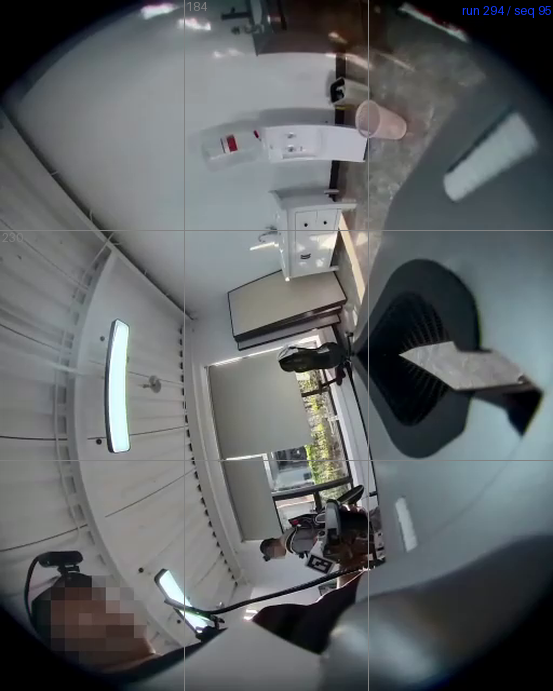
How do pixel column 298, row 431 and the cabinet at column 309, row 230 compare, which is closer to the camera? cabinet at column 309, row 230
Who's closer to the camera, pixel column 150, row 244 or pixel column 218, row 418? pixel column 150, row 244
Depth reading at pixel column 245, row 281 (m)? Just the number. 2.71
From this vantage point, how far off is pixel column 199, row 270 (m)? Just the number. 2.24
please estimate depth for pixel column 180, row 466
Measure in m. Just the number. 1.92
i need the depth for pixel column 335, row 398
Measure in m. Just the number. 2.55
